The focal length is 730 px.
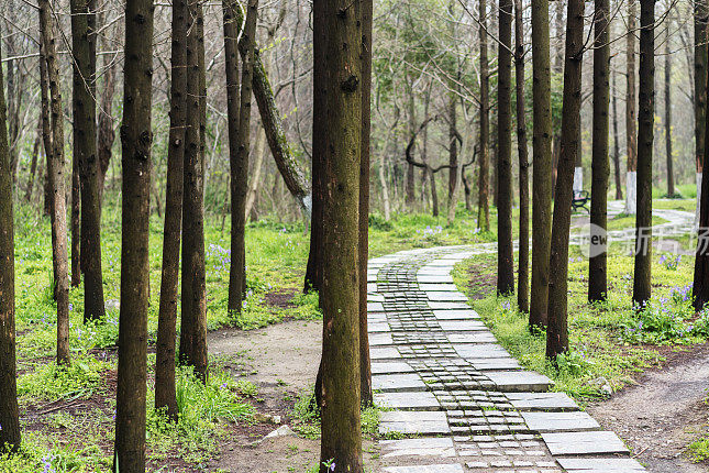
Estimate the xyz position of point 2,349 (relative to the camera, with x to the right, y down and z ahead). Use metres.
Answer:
(-2.29, 0.73, 4.84)

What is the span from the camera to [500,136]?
32.6 feet

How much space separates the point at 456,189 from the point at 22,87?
1220 cm

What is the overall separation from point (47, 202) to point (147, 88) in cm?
1578

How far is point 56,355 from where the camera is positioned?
7.27m

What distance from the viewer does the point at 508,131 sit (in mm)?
10000

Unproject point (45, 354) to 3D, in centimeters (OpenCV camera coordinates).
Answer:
(-329, 126, 791)

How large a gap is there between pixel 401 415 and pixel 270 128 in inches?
303

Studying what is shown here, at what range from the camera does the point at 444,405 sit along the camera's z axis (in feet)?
21.0

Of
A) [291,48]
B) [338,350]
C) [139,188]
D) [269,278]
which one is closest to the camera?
[139,188]

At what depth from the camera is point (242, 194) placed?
377 inches

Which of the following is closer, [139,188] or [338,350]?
[139,188]

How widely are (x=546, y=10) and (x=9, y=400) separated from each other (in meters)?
6.33

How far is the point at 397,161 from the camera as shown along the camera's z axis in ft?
92.4

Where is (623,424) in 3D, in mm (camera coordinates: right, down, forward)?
(2336, 1626, 6228)

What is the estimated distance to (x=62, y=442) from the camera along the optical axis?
17.7 ft

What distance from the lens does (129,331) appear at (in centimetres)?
384

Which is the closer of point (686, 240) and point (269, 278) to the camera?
point (269, 278)

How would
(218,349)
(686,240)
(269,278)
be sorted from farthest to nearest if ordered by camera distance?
(686,240)
(269,278)
(218,349)

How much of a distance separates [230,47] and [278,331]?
12.4 feet

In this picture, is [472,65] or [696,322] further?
[472,65]

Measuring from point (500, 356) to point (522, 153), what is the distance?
8.49 ft

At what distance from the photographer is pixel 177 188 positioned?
19.9 ft
